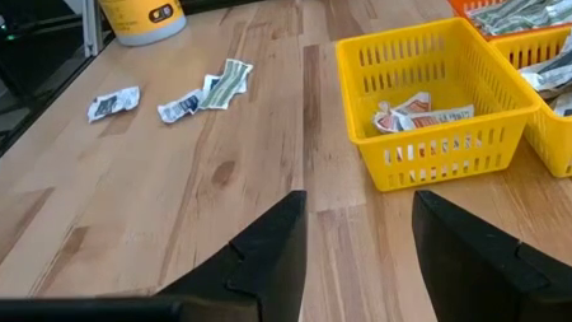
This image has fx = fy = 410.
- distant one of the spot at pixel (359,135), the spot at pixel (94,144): the spot at pixel (94,144)
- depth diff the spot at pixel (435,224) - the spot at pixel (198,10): -61.4 centimetres
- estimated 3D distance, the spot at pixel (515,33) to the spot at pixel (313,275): 23.5 centimetres
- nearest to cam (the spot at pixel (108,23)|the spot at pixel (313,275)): the spot at pixel (313,275)
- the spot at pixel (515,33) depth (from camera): 29.9 centimetres
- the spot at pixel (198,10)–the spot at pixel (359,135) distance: 52.4 centimetres
